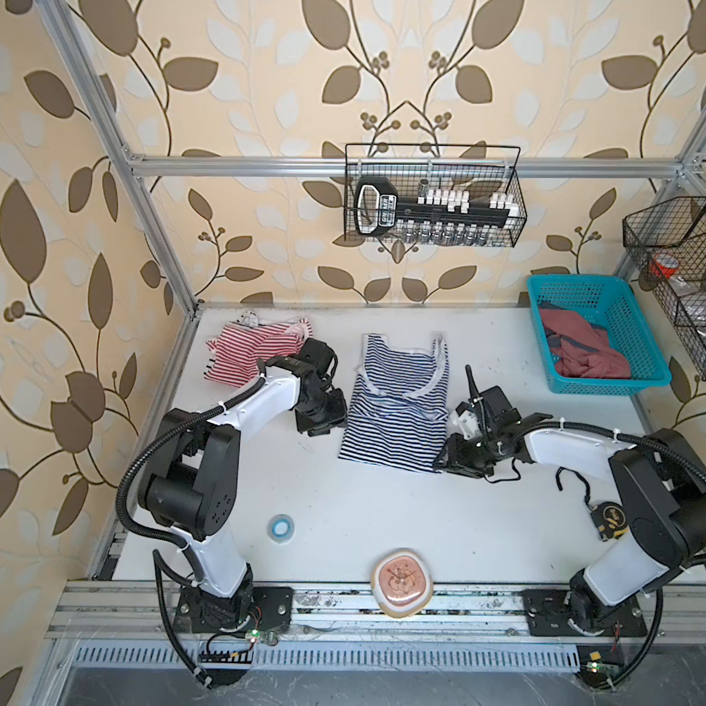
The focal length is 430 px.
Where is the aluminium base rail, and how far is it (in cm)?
(91, 628), 74.2 cm
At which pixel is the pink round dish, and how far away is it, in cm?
(402, 581), 76.0 cm
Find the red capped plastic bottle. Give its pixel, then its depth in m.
(664, 265), 0.899 m
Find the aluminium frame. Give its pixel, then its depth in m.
(139, 168), 0.929 m
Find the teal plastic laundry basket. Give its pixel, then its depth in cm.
(596, 337), 113.1 cm
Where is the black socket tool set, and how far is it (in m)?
(436, 217), 0.854 m
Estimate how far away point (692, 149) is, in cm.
88.9
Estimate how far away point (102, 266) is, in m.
0.89
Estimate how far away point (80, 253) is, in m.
0.82
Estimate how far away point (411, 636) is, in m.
0.74
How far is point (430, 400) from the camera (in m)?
1.03
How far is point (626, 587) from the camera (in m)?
0.59
